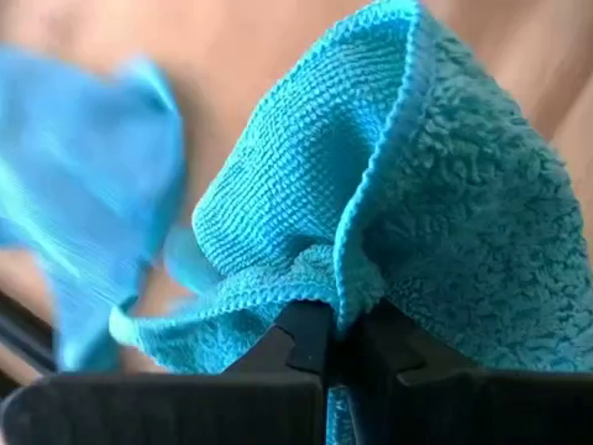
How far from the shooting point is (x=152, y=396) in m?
0.034

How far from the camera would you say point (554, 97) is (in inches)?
8.81

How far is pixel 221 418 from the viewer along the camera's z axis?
0.035m

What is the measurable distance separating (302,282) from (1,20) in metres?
0.359

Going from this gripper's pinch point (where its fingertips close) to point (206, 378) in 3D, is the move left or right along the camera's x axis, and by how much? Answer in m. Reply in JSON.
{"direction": "left", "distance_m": 0.019}

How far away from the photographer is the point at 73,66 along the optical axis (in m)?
0.295

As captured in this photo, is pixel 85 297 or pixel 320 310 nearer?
pixel 320 310

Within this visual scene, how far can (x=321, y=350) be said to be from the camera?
0.065 metres

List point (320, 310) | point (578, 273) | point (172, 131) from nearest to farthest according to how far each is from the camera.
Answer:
point (320, 310) < point (578, 273) < point (172, 131)

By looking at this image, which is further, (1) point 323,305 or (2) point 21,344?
(2) point 21,344

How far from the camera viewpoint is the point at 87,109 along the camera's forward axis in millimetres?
268

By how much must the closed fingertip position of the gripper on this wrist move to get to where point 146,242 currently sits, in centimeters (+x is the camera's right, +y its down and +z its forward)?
(-11.1, -0.7, 15.7)

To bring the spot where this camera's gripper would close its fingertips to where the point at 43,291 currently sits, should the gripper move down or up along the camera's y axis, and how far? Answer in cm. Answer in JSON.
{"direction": "down", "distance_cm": 3.1}

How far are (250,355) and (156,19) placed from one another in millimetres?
286

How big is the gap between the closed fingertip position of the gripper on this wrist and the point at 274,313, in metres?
0.023

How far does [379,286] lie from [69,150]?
0.813 ft

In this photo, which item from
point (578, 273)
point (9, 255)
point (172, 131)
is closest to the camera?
point (578, 273)

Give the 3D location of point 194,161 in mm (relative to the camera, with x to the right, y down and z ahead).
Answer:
(-69, -42, 273)

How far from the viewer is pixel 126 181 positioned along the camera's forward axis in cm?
26.3

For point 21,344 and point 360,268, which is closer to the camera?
point 360,268

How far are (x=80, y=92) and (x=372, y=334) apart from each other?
274 mm

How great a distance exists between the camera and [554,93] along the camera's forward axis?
0.734ft

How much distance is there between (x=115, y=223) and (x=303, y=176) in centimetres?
20.6

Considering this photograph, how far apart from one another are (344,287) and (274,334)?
1.9 centimetres

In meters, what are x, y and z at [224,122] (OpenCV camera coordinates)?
(-0.048, -0.066, 0.269)

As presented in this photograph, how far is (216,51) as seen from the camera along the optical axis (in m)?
0.270

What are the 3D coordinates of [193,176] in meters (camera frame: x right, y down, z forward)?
(-0.070, -0.031, 0.274)
